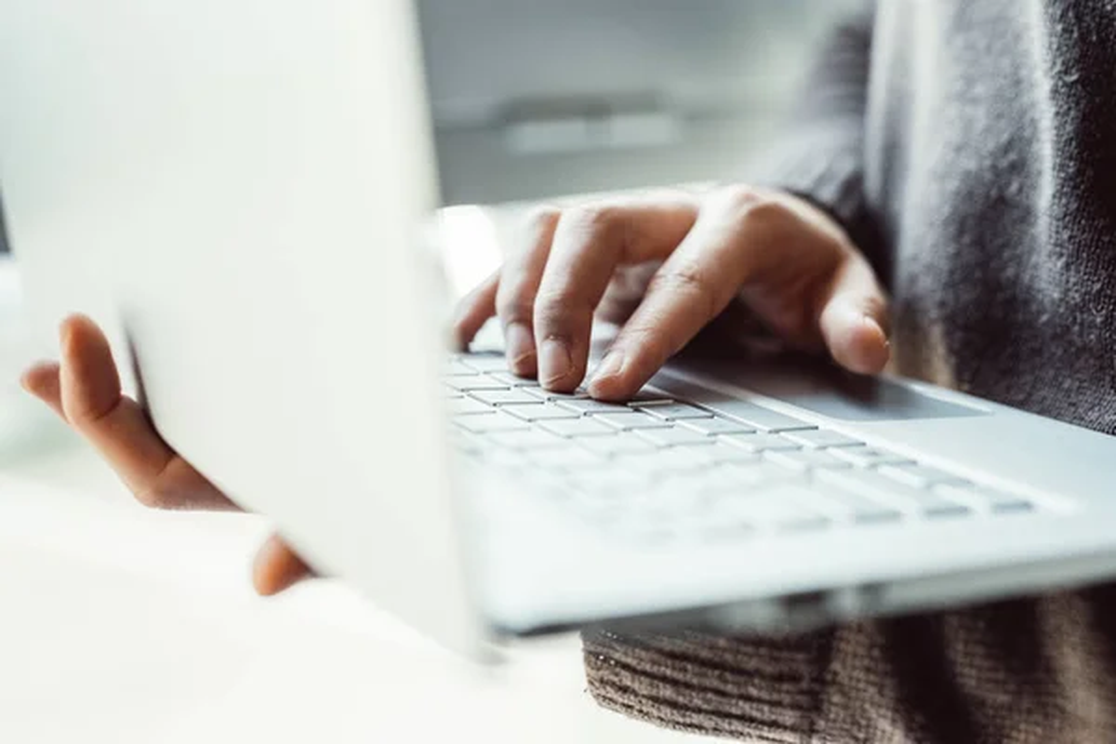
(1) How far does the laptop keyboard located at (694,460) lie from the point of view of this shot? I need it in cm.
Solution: 48.2 centimeters.
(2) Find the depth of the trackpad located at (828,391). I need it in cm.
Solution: 61.0 centimeters.
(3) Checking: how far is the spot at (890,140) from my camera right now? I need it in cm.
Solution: 81.7 centimeters.
